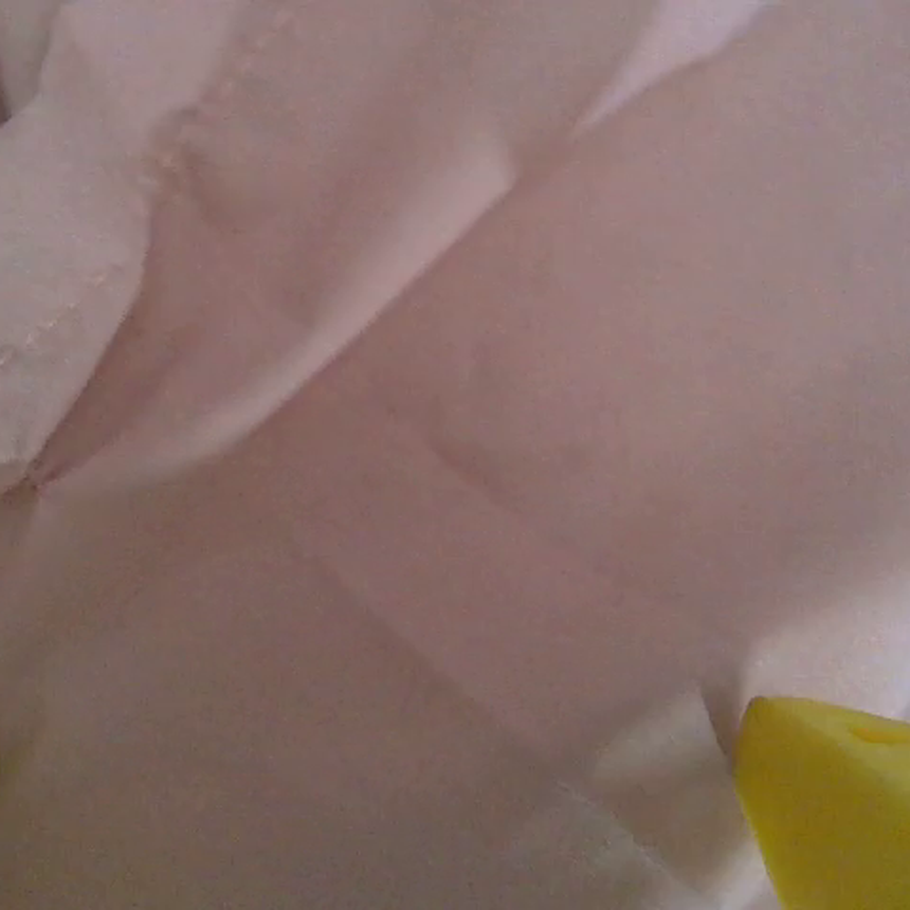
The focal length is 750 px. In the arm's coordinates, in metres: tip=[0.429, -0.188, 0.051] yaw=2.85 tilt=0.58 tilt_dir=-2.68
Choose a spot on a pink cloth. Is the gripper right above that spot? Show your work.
Pink cloth: at (364, 418)
Spot straight below the gripper: (342, 720)
Error right in the image ≈ 0.007 m
Error up in the image ≈ 0.040 m
Image right, in the arm's axes = (cos(yaw), sin(yaw)) = (cos(2.85), sin(2.85)) = (-0.958, 0.287)
Image up, in the arm's axes = (-sin(yaw), cos(yaw)) = (-0.287, -0.958)
Move = error right × image right + error up × image up = 0.007 × (-0.958, 0.287) + 0.040 × (-0.287, -0.958) = (-0.018, -0.036) m
Target = tip + move = (0.429, -0.188) + (-0.018, -0.036) = (0.411, -0.224) m
Distance to move = √((-0.018)² + (-0.036)²) = 0.040 m
Lined up (within 0.02 m)? 0.040 ≥ 0.02, so no
